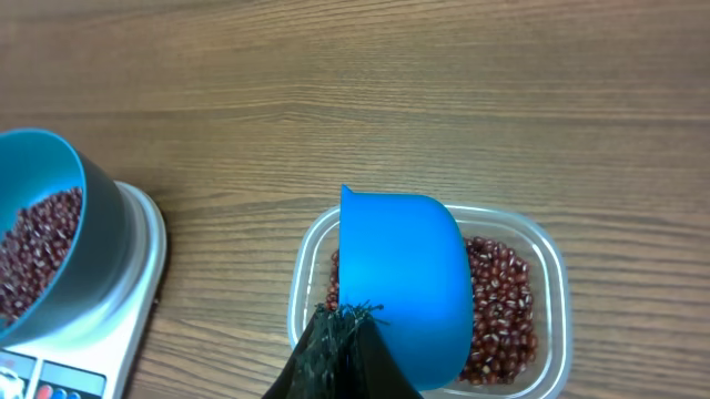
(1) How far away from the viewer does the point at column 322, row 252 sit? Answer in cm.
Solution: 24.1
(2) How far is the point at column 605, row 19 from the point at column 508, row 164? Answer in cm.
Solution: 17.4
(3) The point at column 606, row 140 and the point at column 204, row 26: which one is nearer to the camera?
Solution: point at column 606, row 140
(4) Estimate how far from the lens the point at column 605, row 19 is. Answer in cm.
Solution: 32.8
